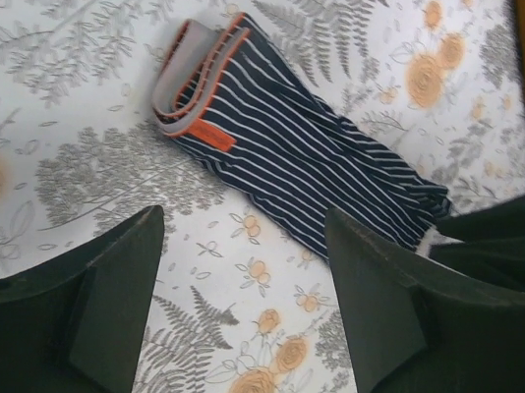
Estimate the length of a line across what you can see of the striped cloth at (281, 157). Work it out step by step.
Actual size ≈ 8.3 cm
Endpoints: (248, 196), (328, 105)
Size in the image = √((328 − 248)² + (196 − 105)²) = 121 px
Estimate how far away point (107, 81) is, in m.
0.22
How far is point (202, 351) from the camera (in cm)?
26.9
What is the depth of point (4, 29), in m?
0.20
